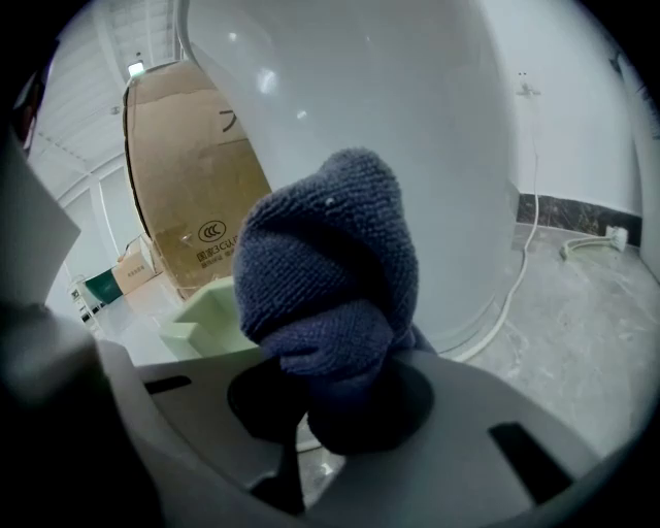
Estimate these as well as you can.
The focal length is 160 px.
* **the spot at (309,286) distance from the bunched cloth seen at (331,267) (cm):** 1
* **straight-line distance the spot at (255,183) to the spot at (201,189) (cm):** 12
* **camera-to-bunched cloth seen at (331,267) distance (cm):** 6
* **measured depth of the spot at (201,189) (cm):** 25
